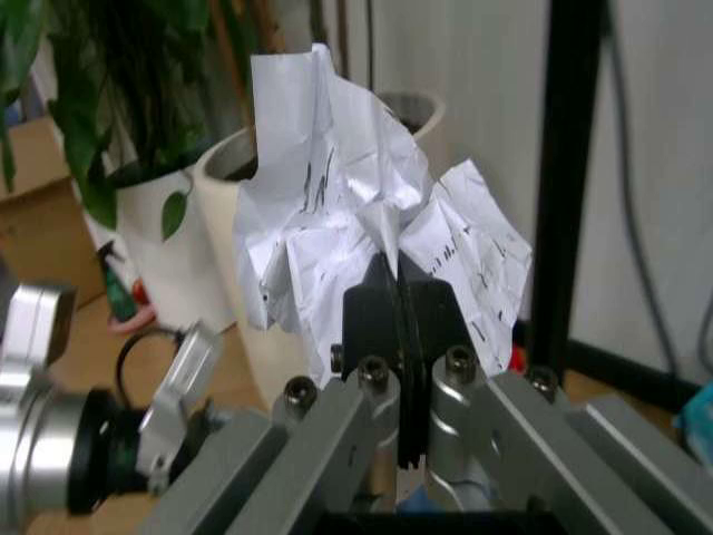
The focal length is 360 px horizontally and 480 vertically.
Operator: Of pixel x=81, y=344 and pixel x=378, y=50, which is a longer way from the camera? Answer in JSON.
Robot: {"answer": "pixel x=81, y=344"}
Operator: What is the distance between the camera and pixel x=99, y=377 in cm? Answer in JSON.
Robot: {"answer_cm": 115.8}
Operator: Out of pixel x=526, y=185 and pixel x=645, y=116, which one is the farther away? Answer in JSON.
Robot: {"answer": "pixel x=526, y=185"}
Operator: Give me the depth of pixel x=172, y=186. Use cm. Answer in JSON.
Robot: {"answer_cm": 95.0}
Operator: Pixel x=655, y=161 is how far from the camera in cm? Answer in JSON.
Robot: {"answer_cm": 58.9}
Operator: Between pixel x=81, y=344 and pixel x=655, y=161, what's the distance in cm? Answer in JSON.
Robot: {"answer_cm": 171.1}
